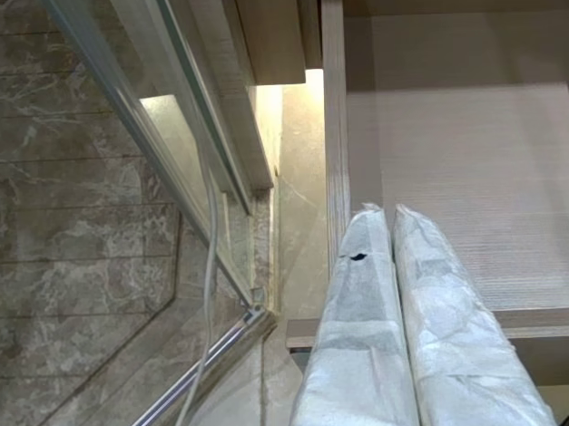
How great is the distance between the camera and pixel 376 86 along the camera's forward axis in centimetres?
61.8

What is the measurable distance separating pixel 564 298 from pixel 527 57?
0.262m

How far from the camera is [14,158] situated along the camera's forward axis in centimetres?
89.8

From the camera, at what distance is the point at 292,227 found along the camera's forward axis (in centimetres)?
84.1

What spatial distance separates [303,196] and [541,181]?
0.375m

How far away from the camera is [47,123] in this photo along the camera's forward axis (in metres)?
0.919

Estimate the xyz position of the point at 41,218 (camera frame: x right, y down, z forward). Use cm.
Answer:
(-34.0, 1.2, 85.1)

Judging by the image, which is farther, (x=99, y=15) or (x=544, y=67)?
(x=544, y=67)

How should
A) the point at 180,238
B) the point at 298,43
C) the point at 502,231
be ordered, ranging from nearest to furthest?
the point at 502,231 → the point at 298,43 → the point at 180,238

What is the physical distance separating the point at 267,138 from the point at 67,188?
311 mm

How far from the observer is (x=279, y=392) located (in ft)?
2.430

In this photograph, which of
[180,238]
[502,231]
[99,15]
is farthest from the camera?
[180,238]

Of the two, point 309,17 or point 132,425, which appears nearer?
point 309,17

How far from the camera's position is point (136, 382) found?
737mm

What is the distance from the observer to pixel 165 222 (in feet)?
2.750

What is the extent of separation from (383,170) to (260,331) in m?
0.296

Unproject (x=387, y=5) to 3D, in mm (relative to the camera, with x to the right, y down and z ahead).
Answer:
(109, -219, 638)

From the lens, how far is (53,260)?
0.820 meters

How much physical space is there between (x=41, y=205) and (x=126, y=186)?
0.393 feet

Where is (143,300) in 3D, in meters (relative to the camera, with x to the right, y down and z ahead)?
(-0.187, 0.119, 0.787)

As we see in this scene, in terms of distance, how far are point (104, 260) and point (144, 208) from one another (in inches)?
3.56

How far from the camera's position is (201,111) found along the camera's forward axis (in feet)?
1.916
